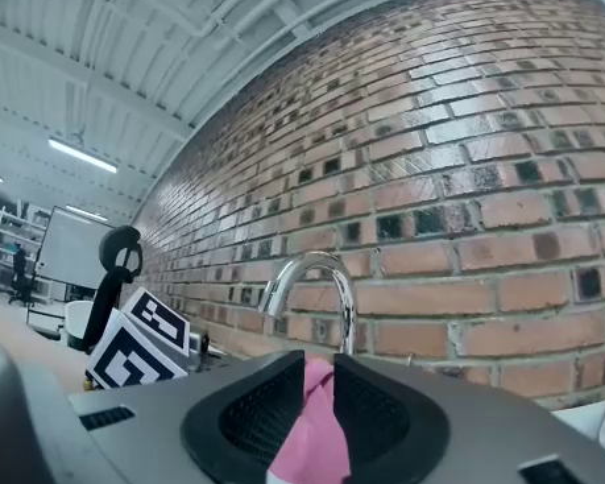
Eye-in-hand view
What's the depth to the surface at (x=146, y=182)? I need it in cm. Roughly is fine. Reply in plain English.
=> I'd say 288 cm.
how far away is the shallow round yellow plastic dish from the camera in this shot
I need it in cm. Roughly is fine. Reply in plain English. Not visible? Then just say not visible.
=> not visible
